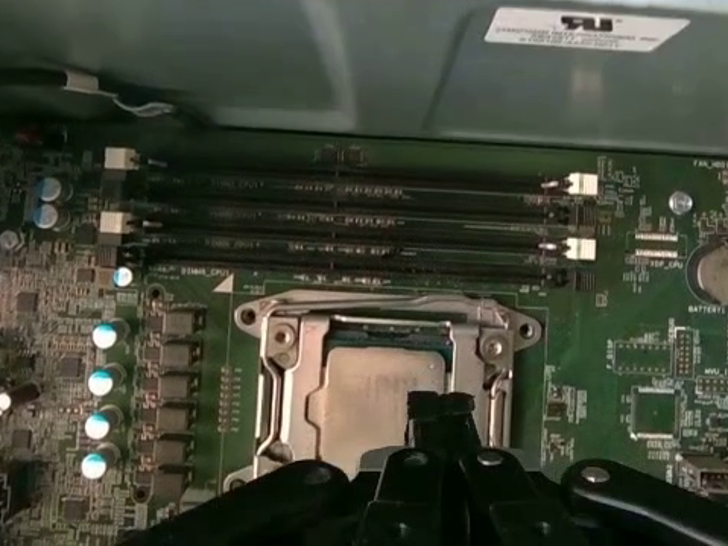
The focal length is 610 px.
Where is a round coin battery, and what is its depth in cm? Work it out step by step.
Location: (722, 269)
Edges: (721, 239), (721, 304)
Span in the image = 304 - 239 = 65 px
True span ~ 2.2 cm
Distance = focal length * true span / span in the image = 610 * 2.2 / 65 = 20.6 cm
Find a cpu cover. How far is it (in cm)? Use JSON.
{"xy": [284, 349], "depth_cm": 19.7}
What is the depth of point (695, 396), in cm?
20.5
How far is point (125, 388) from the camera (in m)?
0.200
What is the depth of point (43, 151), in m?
0.204
